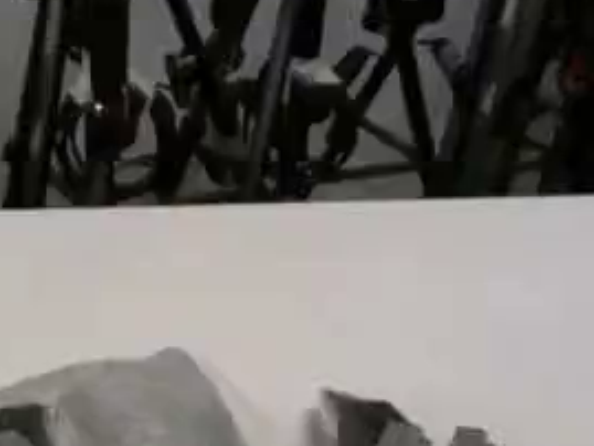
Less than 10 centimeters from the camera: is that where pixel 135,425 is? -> no
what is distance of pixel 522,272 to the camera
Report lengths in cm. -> 31.2
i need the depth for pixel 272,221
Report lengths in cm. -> 31.7
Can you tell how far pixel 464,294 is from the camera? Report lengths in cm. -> 29.1
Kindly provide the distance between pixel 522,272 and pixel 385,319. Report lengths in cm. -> 7.3
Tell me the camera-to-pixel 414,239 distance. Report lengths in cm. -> 32.1
